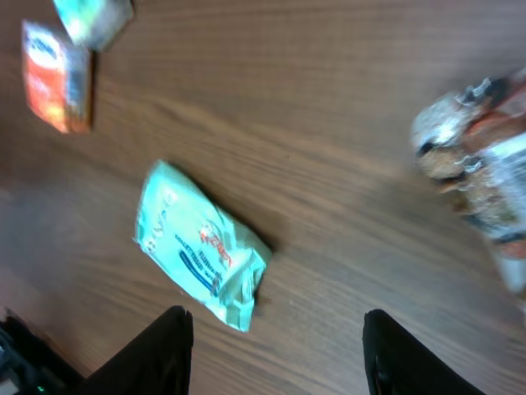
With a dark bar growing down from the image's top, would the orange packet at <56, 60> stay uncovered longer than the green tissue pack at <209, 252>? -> no
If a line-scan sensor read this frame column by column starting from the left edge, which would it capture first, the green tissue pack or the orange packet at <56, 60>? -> the orange packet
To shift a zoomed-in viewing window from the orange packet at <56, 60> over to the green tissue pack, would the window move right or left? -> right
